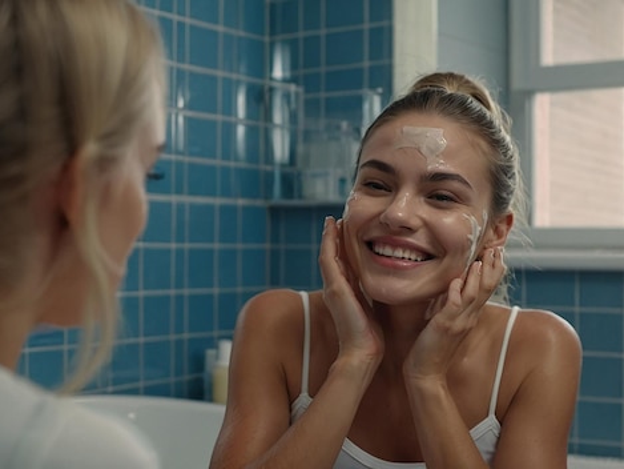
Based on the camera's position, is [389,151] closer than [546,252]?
Yes

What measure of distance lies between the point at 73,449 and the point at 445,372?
3.08 feet

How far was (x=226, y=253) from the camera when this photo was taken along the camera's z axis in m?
2.56

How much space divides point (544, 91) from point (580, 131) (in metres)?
0.15

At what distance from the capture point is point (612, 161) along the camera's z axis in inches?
98.9

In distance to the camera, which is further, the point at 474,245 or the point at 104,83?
the point at 474,245

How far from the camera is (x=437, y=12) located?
2.49 m

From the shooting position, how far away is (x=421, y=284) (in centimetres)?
141

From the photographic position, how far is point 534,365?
4.73 ft

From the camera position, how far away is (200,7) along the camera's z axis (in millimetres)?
2462

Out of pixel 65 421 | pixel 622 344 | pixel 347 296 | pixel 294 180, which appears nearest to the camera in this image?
pixel 65 421

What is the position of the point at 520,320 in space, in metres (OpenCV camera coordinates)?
(0.34, 0.14, 1.50)

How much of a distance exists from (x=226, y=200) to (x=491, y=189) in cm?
121

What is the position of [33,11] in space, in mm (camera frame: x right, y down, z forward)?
(-173, -139, 579)

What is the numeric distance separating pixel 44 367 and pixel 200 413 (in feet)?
1.21

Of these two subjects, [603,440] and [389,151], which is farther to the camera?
[603,440]

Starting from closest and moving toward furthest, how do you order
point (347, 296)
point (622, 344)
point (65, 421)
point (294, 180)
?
point (65, 421) → point (347, 296) → point (622, 344) → point (294, 180)

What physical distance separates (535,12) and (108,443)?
7.49 feet

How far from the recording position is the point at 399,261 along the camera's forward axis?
1.40 m

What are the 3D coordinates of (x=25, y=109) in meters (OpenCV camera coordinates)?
(-0.18, -0.08, 0.57)

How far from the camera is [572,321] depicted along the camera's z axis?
88.0 inches

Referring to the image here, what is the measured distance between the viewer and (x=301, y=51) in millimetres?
2657

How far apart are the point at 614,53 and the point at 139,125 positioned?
213cm
